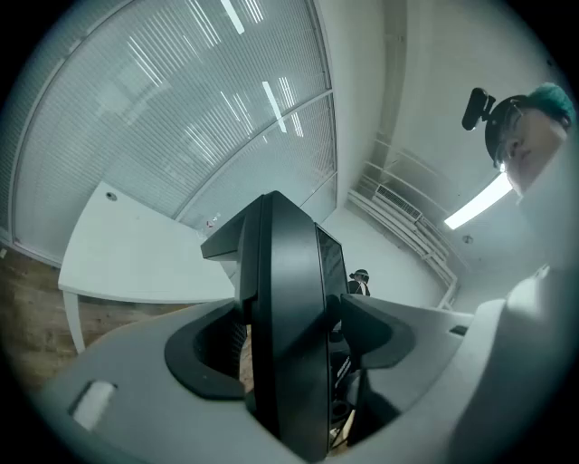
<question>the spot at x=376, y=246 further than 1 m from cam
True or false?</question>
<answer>true</answer>
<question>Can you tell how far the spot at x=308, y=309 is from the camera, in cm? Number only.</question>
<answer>9.6</answer>
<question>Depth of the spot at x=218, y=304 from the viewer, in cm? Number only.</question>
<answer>8.3</answer>
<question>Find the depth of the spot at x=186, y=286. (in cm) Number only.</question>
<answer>48.7</answer>
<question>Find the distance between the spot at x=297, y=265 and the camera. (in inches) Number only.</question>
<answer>4.1</answer>
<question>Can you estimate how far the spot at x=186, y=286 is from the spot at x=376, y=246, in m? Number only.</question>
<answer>2.932</answer>
